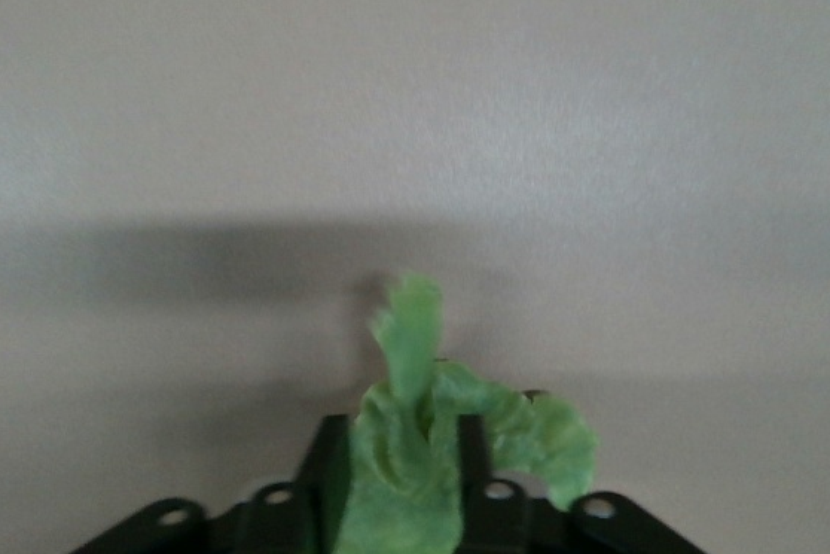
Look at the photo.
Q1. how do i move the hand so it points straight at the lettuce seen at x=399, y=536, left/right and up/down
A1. 0.001 m to the left, then 0.025 m down

